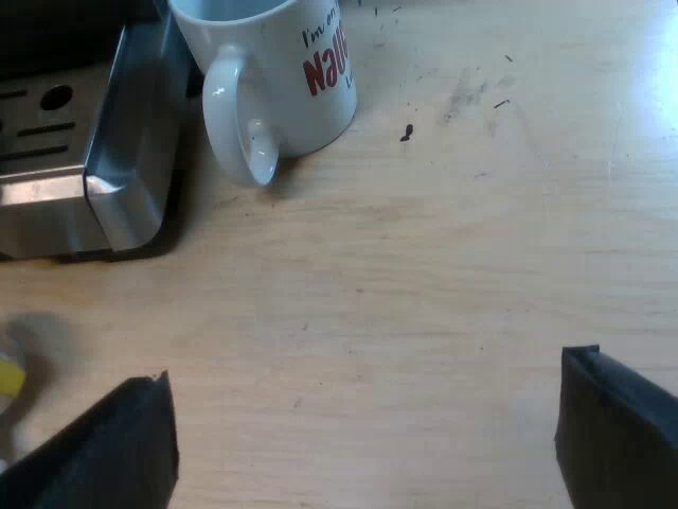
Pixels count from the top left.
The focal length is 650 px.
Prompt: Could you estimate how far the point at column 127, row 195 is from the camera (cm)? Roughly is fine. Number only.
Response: 32

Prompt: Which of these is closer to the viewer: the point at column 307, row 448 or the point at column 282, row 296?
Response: point at column 307, row 448

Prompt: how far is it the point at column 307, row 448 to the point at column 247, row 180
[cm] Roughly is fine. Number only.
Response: 14

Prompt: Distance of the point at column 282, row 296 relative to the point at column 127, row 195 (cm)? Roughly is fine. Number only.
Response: 9

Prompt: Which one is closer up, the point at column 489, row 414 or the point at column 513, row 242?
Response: point at column 489, row 414

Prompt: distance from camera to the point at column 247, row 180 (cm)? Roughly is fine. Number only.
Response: 33

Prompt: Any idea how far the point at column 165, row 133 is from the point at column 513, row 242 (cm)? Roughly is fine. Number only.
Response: 20

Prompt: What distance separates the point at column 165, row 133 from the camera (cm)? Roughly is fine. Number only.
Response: 36

